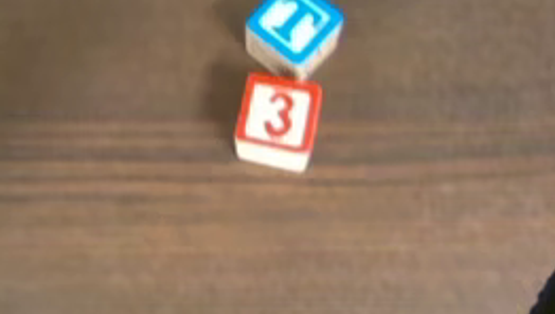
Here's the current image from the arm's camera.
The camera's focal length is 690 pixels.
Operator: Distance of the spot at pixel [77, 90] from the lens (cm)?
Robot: 31.7 cm.
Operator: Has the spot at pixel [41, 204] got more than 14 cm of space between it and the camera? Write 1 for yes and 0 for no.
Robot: 1
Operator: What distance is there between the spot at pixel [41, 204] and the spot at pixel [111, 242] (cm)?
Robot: 3.7 cm or so.
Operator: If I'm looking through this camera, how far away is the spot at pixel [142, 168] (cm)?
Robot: I'd estimate 31.0 cm.
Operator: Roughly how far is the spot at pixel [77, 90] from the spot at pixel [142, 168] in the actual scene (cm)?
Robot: The distance is about 5.1 cm.
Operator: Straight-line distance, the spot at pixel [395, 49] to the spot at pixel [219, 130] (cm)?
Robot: Somewhere around 8.8 cm.
